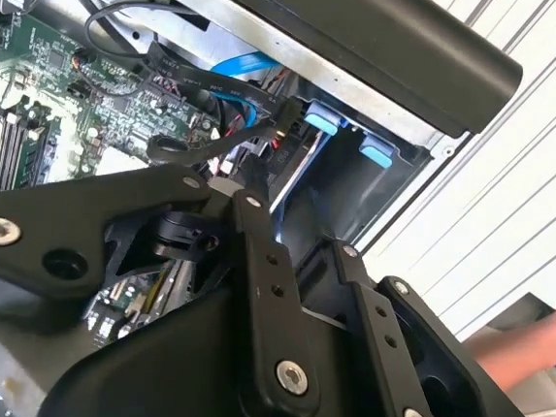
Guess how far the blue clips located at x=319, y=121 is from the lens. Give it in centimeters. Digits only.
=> 17.9
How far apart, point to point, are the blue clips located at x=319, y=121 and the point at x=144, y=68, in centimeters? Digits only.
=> 19.9
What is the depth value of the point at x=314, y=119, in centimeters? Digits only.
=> 17.9
